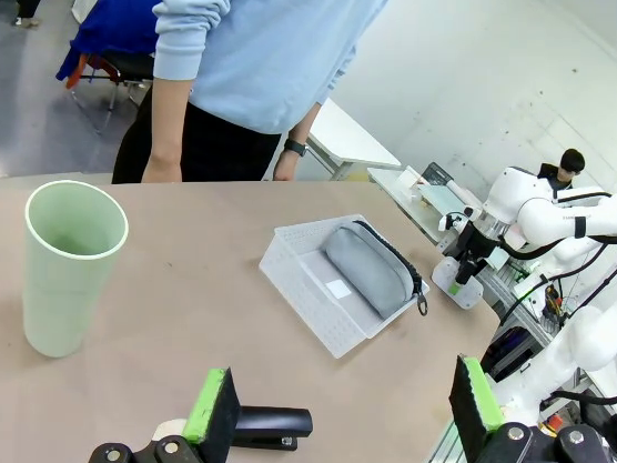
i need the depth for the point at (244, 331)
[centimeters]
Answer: roughly 51.3 cm
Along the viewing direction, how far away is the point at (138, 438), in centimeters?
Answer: roughly 32.6 cm
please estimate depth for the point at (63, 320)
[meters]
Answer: roughly 0.296 m
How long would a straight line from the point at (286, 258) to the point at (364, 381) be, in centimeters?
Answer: roughly 21.9 cm
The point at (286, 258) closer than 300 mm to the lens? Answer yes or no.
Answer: no
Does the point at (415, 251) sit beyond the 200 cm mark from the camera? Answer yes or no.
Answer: no
